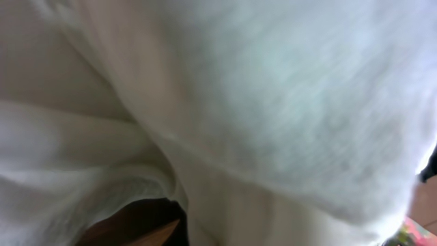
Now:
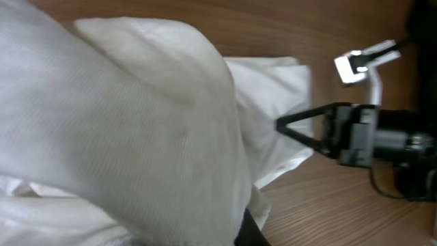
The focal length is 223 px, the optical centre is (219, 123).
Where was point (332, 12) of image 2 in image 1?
out of view
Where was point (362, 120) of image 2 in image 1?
out of view
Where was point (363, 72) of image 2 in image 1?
out of view
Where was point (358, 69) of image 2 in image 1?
out of view
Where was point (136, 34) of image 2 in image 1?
out of view
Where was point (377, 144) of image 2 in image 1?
out of view
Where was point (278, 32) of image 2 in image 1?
out of view
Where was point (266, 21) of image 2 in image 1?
out of view
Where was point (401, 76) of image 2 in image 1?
out of view
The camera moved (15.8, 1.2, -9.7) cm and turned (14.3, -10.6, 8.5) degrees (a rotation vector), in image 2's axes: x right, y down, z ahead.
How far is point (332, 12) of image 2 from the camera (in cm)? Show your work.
Match in image 1: out of view, so can't triangulate
Depth: about 33.5 cm
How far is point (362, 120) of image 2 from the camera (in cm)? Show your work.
Match in image 1: out of view, so can't triangulate
Depth: about 22.6 cm
